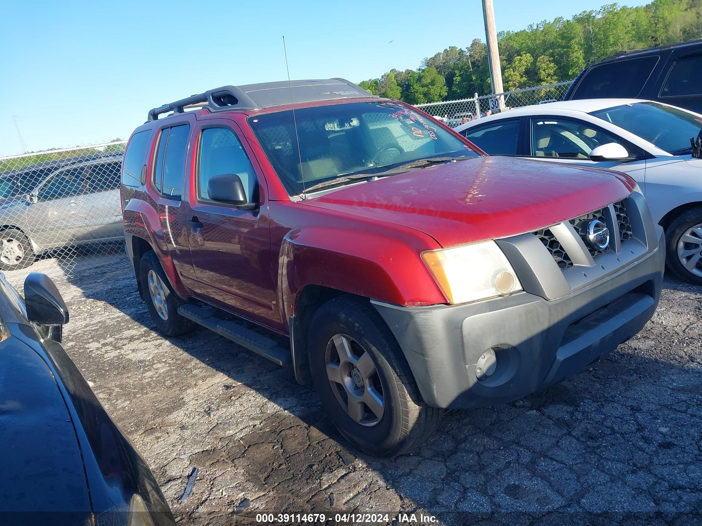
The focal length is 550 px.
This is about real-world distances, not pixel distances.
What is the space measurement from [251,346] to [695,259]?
365cm

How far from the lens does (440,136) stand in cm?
403

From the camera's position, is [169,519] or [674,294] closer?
[169,519]

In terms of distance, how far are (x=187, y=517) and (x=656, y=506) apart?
2.13 meters

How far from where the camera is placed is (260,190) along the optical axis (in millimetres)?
3314

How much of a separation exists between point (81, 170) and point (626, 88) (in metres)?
9.18

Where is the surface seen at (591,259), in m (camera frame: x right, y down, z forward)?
(1.15, -0.02, 2.63)

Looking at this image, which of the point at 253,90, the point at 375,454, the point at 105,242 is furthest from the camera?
the point at 105,242

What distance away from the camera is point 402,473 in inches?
108

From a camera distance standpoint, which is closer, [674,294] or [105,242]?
[674,294]

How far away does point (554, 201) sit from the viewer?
8.50 ft

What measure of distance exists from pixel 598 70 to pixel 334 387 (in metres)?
6.58

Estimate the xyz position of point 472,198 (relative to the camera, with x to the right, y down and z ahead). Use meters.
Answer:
(0.59, -0.31, 2.64)

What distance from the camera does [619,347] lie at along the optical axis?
3.69 metres

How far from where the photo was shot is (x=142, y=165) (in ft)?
16.8

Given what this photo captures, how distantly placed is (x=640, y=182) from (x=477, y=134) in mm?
1816

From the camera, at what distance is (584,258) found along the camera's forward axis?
260 cm

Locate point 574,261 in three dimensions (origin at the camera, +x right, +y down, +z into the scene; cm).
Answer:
(105, -1, 258)

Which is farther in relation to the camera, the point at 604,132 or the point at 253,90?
the point at 604,132

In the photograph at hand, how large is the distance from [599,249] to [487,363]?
872mm

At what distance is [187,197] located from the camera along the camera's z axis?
413 centimetres

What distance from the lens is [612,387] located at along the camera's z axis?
322 cm

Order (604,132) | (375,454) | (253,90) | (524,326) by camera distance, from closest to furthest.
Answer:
(524,326) < (375,454) < (253,90) < (604,132)
